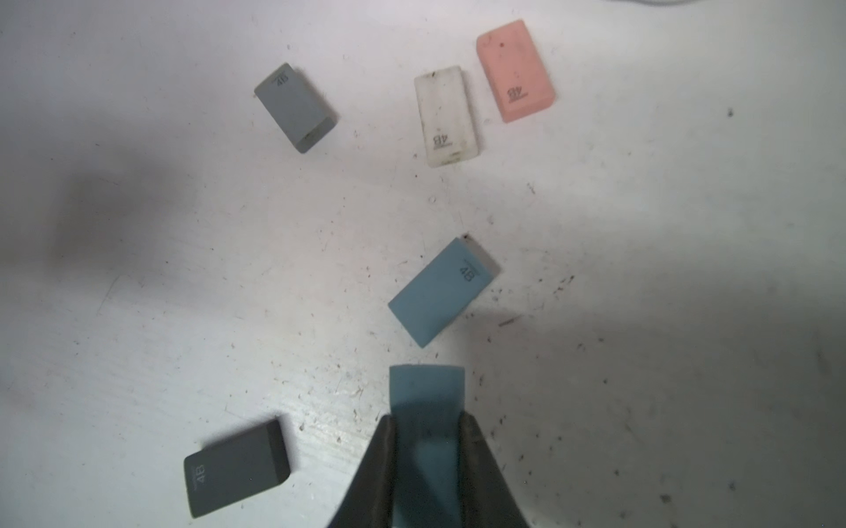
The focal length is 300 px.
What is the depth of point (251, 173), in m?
0.169
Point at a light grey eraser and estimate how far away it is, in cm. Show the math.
Location: (295, 107)
Endpoints: (269, 75), (321, 138)
Size in the image = sqrt((321 - 269)^2 + (138 - 75)^2) = 82 px
True size ≈ 4.7 cm
Depth = focal length * true size / size in the image = 300 * 4.7 / 82 = 17.2 cm
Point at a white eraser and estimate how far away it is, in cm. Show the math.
Location: (446, 115)
Endpoints: (435, 71), (455, 162)
Size in the image = sqrt((455 - 435)^2 + (162 - 71)^2) = 93 px
True size ≈ 4.7 cm
Depth = focal length * true size / size in the image = 300 * 4.7 / 93 = 15.2 cm
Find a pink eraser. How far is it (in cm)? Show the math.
Location: (515, 71)
Endpoints: (498, 27), (532, 114)
Size in the image = sqrt((532 - 498)^2 + (114 - 27)^2) = 93 px
True size ≈ 4.6 cm
Depth = focal length * true size / size in the image = 300 * 4.6 / 93 = 14.8 cm
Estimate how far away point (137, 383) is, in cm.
15.8
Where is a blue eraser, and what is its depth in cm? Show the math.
Location: (442, 293)
Endpoints: (404, 328), (484, 250)
Size in the image = sqrt((484 - 404)^2 + (328 - 250)^2) = 112 px
True size ≈ 5.1 cm
Depth = focal length * true size / size in the image = 300 * 5.1 / 112 = 13.7 cm
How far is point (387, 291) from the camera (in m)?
0.147
